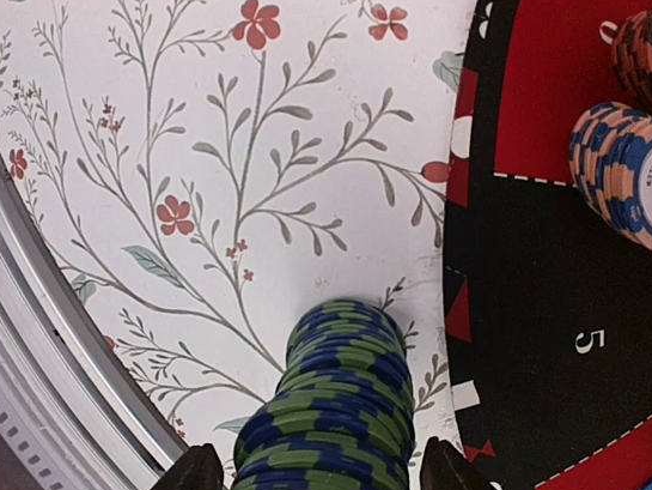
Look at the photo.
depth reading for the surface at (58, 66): 141 millimetres
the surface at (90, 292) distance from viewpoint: 157 millimetres
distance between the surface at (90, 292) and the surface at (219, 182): 79 millimetres
